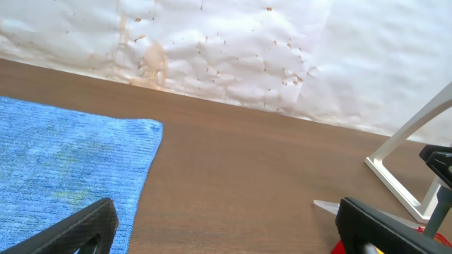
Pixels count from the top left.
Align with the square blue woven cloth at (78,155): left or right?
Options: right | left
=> left
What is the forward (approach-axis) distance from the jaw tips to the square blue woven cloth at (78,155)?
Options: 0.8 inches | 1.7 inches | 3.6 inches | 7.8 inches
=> 7.8 inches
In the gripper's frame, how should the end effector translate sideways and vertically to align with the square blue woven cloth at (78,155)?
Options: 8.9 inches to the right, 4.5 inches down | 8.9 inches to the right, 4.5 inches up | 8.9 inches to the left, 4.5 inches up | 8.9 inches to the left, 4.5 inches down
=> 8.9 inches to the left, 4.5 inches down
